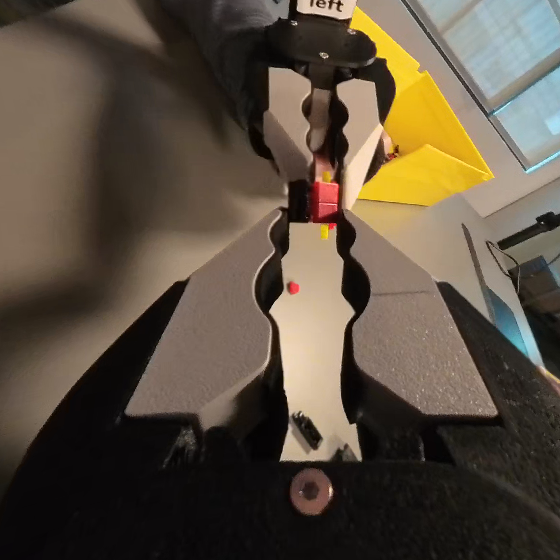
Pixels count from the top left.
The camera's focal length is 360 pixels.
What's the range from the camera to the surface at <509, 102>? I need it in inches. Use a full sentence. The surface at <509, 102> has a depth from the camera of 97.4 in.
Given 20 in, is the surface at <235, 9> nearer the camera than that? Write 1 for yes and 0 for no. 1
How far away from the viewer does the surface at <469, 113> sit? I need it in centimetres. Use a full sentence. From the lens, the surface at <469, 113> is about 260.7 cm away.
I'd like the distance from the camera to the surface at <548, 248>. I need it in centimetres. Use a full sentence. The surface at <548, 248> is at a depth of 300.0 cm.
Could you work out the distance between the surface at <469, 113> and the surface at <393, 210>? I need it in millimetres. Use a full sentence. The distance from the surface at <469, 113> to the surface at <393, 210> is 2868 mm.
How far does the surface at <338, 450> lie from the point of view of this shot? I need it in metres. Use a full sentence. The surface at <338, 450> has a depth from the camera of 0.220 m.
